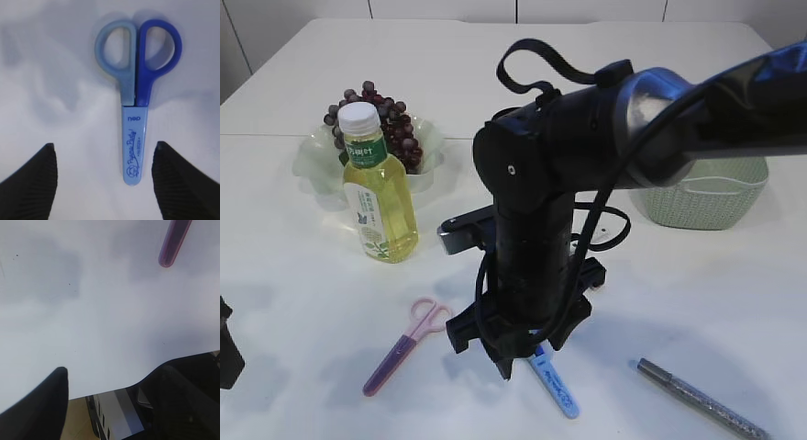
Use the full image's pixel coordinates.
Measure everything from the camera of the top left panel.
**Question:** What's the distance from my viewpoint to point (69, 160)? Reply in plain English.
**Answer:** The z-distance from the camera to point (69, 160) is 180mm.

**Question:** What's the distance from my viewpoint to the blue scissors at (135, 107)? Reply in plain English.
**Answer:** The z-distance from the camera to the blue scissors at (135, 107) is 152mm.

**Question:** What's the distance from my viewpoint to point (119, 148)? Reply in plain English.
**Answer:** The z-distance from the camera to point (119, 148) is 174mm.

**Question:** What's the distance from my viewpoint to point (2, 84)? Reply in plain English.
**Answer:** The z-distance from the camera to point (2, 84) is 155mm.

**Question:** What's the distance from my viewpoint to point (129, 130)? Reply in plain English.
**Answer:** The z-distance from the camera to point (129, 130) is 159mm.

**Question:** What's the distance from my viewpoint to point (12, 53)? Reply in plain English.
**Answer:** The z-distance from the camera to point (12, 53) is 147mm.

